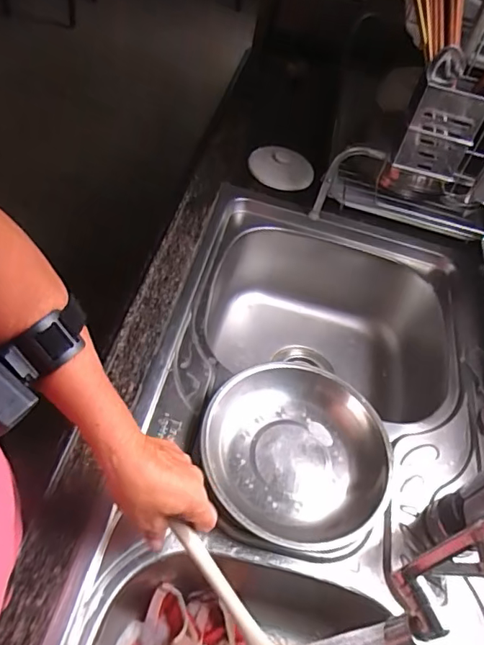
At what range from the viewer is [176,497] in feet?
1.307

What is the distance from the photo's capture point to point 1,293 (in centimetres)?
35.5

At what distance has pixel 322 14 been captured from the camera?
3.709 feet

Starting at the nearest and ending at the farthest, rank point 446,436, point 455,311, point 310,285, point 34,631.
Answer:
1. point 34,631
2. point 446,436
3. point 455,311
4. point 310,285

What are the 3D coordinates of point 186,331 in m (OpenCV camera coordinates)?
(-0.072, 0.012, 0.646)

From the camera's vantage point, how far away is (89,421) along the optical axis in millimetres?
377

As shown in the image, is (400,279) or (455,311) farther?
(400,279)

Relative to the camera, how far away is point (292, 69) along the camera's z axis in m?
1.112

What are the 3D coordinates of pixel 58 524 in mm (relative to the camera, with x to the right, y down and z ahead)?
(-171, 188, 469)

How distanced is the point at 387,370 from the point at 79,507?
0.577m

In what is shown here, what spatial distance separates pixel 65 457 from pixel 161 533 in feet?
0.458

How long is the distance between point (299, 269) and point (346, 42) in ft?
1.865

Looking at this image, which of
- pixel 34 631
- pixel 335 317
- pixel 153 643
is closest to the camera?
pixel 34 631

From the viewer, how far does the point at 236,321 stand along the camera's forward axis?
91.1 centimetres

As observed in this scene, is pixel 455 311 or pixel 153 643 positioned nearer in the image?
pixel 153 643

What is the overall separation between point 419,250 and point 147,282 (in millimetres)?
449

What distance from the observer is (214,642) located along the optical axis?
55.6cm

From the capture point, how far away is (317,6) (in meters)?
1.122

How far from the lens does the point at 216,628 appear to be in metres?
0.570

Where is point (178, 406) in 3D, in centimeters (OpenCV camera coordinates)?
(-7.2, 9.6, 57.7)

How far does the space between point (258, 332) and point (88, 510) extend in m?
0.497

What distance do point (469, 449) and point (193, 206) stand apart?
512 millimetres
